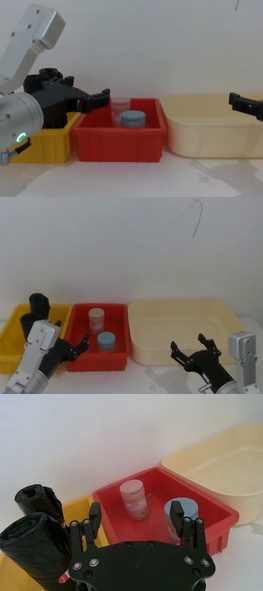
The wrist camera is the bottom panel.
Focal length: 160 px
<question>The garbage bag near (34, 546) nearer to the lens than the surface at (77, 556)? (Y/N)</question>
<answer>N</answer>
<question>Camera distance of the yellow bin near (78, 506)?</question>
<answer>Depth: 38.3 cm.</answer>
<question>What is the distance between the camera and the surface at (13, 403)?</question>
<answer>Estimated at 27.5 cm.</answer>
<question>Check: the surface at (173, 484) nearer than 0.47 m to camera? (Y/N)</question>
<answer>Y</answer>
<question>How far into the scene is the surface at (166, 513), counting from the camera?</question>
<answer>Close to 25.5 cm.</answer>
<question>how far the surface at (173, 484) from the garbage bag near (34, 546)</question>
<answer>About 29.8 cm apart.</answer>
